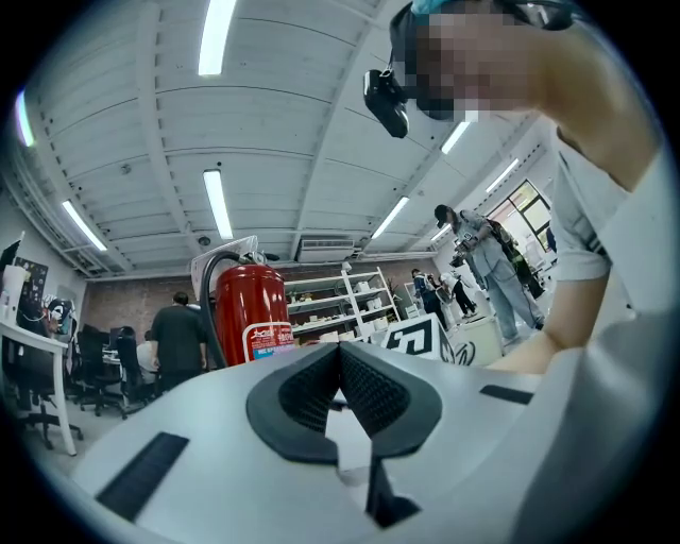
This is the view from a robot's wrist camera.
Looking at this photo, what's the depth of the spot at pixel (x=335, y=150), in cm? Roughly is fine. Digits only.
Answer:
202
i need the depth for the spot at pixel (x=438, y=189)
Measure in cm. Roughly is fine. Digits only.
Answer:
329
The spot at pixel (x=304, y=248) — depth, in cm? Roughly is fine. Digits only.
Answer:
352
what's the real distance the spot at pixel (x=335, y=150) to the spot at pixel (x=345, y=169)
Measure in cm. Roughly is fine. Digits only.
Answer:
40
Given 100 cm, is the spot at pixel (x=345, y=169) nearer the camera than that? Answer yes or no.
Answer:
no
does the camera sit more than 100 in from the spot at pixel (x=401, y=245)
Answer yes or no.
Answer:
yes
